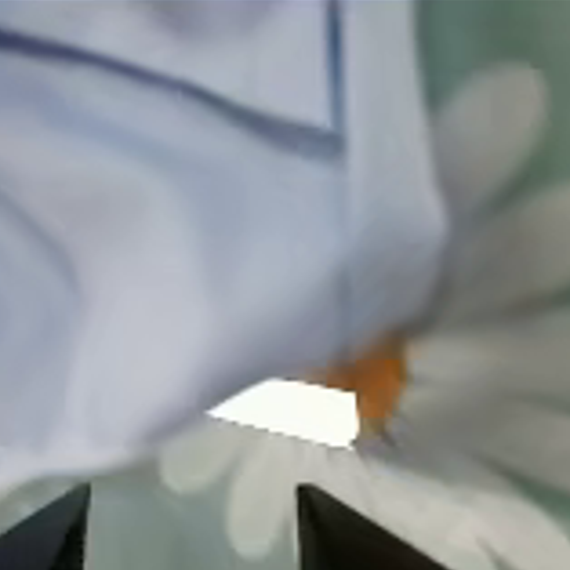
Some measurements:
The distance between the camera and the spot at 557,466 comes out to fourteen centimetres.
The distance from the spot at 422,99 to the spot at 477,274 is three centimetres.
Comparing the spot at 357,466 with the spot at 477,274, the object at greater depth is the spot at 357,466.
